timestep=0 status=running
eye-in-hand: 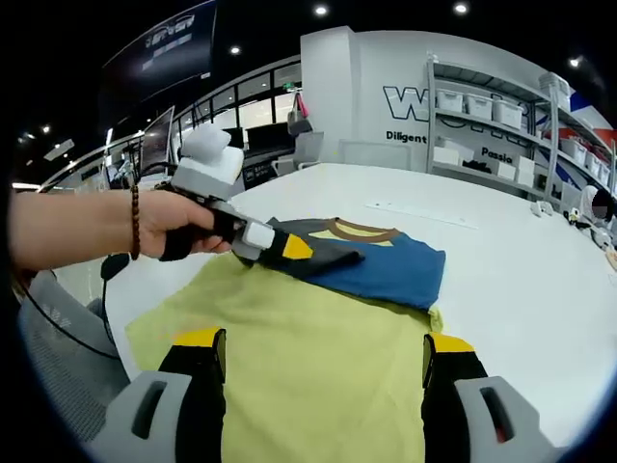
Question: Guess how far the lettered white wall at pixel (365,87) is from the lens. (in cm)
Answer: 205.6 cm

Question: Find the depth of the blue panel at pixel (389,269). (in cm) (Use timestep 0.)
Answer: 27.4 cm

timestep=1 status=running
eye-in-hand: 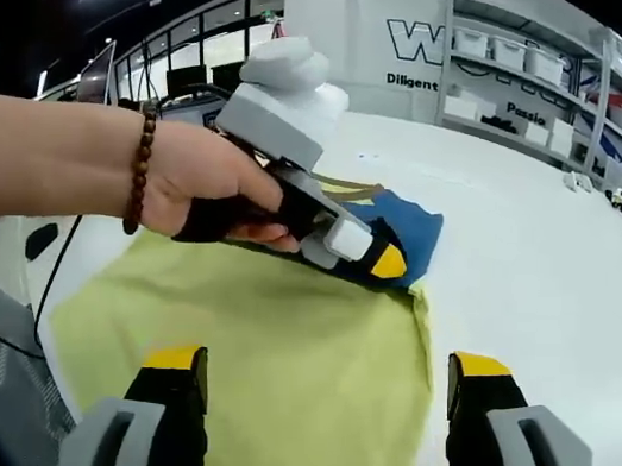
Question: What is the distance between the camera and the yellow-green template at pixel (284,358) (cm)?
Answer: 16.1 cm

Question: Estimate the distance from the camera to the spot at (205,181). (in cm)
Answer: 11.5 cm

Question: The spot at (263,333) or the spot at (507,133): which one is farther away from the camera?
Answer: the spot at (507,133)

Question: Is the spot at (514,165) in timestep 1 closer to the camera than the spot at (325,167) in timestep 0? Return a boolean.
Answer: true

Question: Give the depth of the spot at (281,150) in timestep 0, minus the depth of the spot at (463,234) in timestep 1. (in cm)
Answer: 213.0 cm

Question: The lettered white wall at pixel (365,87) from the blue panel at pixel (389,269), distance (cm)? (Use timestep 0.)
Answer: 276.0 cm

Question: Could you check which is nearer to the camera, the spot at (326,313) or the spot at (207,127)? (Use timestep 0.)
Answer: the spot at (207,127)

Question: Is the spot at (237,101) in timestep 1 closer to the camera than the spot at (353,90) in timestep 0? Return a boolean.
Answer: true

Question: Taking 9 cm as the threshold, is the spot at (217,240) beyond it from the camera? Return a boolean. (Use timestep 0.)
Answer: true

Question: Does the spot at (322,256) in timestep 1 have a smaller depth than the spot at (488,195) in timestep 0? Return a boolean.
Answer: true

